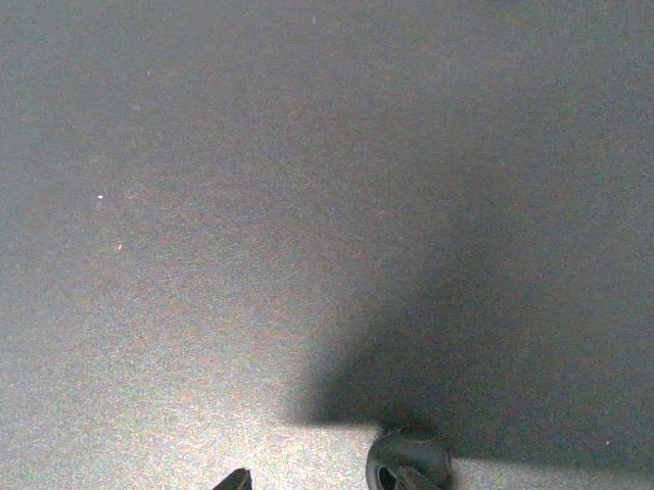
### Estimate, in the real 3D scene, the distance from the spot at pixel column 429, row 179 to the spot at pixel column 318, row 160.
3 centimeters

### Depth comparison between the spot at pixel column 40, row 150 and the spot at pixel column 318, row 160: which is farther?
the spot at pixel column 40, row 150

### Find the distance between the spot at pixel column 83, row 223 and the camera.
14 centimeters

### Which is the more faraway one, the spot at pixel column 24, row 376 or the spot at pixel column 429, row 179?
the spot at pixel column 24, row 376

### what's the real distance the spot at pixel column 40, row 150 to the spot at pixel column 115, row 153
3 centimeters

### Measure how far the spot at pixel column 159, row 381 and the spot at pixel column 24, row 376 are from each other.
5 centimeters

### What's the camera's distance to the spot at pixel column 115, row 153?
14 centimeters

